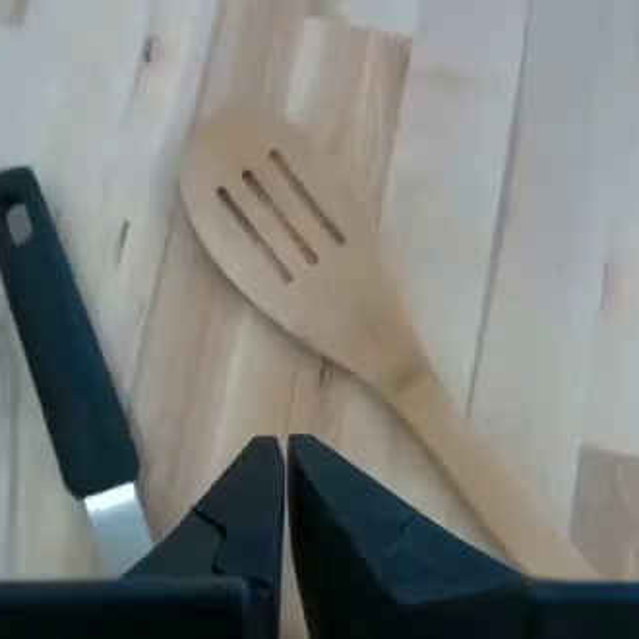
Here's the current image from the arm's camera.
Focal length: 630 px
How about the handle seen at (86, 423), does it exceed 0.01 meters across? yes
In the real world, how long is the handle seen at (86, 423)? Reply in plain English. 0.117 meters or so.
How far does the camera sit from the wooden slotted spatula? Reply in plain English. Approximately 0.235 meters.
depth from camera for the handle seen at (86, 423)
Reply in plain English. Roughly 0.213 meters.
